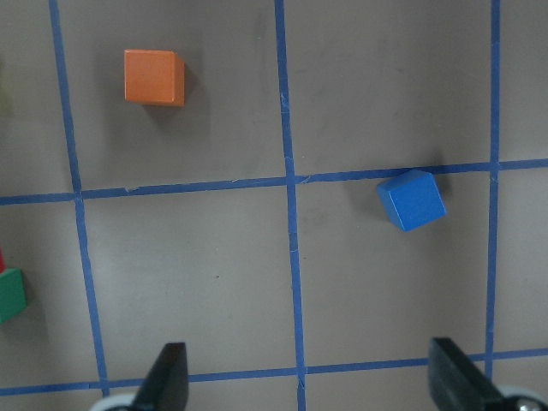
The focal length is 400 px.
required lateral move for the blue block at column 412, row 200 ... Right.
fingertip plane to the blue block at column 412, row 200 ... 25.8 cm.
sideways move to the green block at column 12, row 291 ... 31.5 cm left.
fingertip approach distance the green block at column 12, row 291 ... 28.8 cm.
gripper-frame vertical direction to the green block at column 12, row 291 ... Down.
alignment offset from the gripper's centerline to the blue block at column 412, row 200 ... 12.9 cm right, 4.0 cm up.
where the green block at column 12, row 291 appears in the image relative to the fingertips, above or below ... Above.
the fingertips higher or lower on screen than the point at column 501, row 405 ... Higher.
